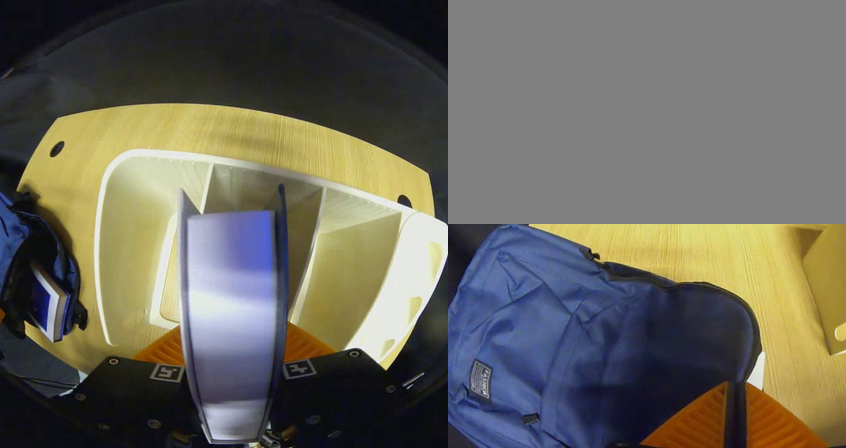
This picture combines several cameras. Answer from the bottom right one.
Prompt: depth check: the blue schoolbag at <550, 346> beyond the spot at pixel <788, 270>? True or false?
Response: False

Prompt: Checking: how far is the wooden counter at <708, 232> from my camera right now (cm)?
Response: 40.0 centimetres

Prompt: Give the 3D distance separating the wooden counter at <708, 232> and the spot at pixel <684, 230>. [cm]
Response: 4.8 centimetres

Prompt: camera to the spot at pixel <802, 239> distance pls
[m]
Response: 0.393 metres

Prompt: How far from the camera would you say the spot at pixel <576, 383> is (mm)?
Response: 275 millimetres

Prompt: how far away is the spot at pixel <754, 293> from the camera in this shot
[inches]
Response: 14.1 inches

